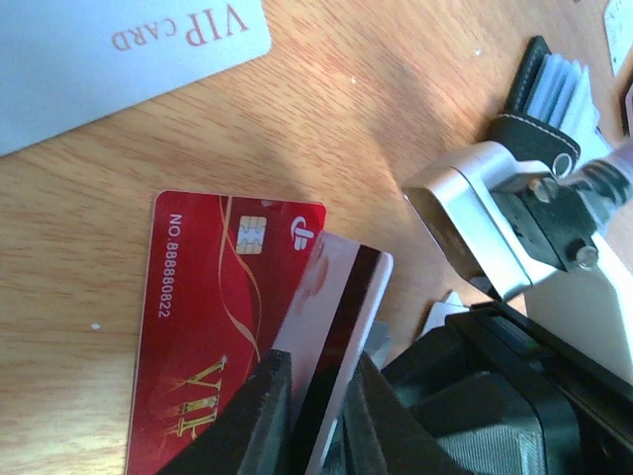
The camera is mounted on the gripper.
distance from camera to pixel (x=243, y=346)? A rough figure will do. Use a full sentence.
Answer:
Pixel (x=243, y=346) sits 12 cm from the camera.
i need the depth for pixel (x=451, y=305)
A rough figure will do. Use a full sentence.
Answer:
Pixel (x=451, y=305) appears at a camera distance of 19 cm.
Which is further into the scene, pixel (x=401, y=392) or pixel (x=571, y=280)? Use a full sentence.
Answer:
From the camera's viewpoint, the farther of pixel (x=401, y=392) and pixel (x=571, y=280) is pixel (x=401, y=392).
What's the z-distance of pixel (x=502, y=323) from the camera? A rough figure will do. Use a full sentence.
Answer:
Looking through the camera, pixel (x=502, y=323) is about 14 cm away.
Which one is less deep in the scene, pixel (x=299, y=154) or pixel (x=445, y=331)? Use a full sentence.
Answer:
In this photo, of pixel (x=299, y=154) and pixel (x=445, y=331), the one closer to the camera is pixel (x=299, y=154).
